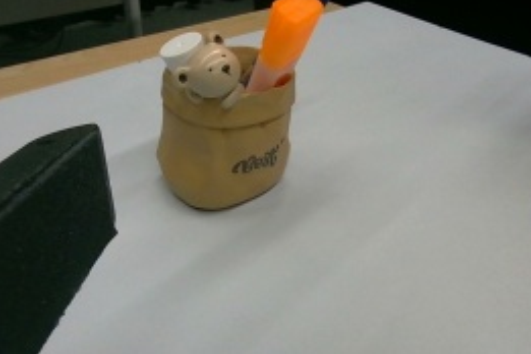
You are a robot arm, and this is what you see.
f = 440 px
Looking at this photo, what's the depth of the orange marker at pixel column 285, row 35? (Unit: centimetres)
21.5
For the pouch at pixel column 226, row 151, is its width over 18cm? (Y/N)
N
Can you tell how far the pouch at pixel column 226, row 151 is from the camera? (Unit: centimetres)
24.8
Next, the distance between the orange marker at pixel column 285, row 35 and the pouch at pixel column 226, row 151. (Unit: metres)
0.073
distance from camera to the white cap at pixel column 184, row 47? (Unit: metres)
0.234
